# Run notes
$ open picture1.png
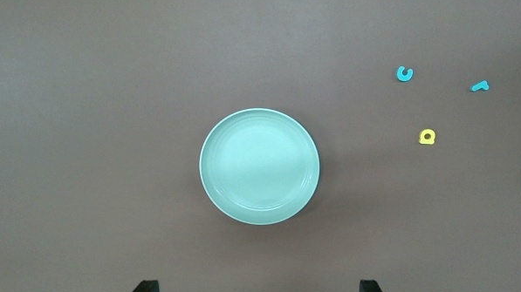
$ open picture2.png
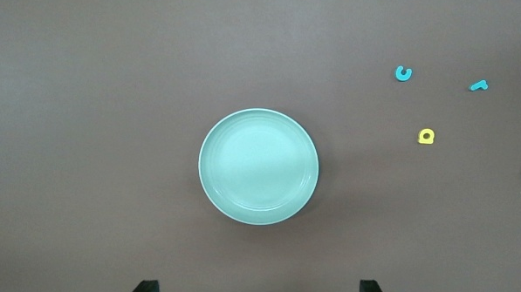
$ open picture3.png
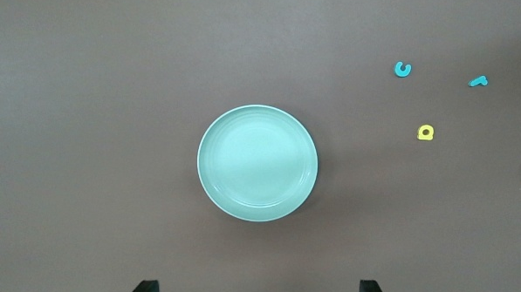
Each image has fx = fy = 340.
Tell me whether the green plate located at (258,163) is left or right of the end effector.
left
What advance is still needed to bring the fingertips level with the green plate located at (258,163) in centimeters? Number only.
41.5
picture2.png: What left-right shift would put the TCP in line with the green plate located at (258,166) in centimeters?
3.0 left
